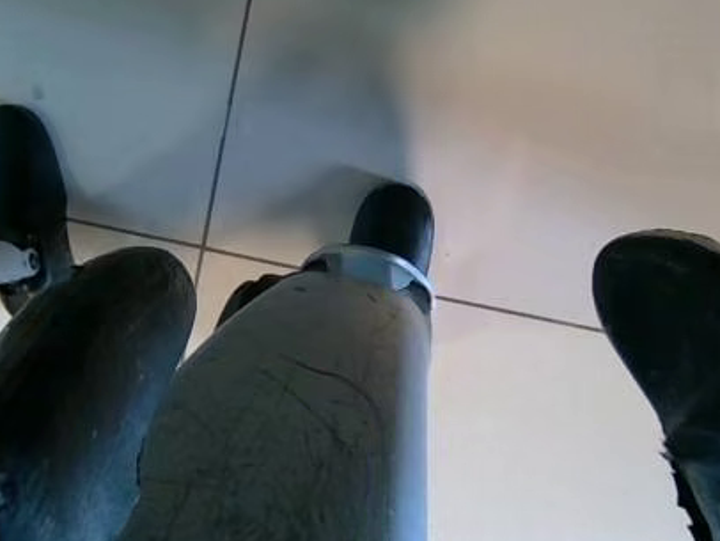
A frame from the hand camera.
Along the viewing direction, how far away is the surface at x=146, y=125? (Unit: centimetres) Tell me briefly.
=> The camera is separated from the surface at x=146, y=125 by 61.7 centimetres.
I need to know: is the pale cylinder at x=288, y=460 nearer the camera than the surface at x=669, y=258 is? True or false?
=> false
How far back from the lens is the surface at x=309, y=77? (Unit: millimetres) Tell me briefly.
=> In this image, the depth of the surface at x=309, y=77 is roughly 600 millimetres.
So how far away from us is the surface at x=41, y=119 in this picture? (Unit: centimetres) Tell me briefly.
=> The surface at x=41, y=119 lies at roughly 62.2 centimetres from the camera.
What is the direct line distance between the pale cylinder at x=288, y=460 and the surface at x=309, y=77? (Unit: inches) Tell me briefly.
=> The distance from the pale cylinder at x=288, y=460 to the surface at x=309, y=77 is 20.3 inches.
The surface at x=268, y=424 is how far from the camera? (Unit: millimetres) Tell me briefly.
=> Along the camera's viewing axis, the surface at x=268, y=424 is 134 millimetres out.
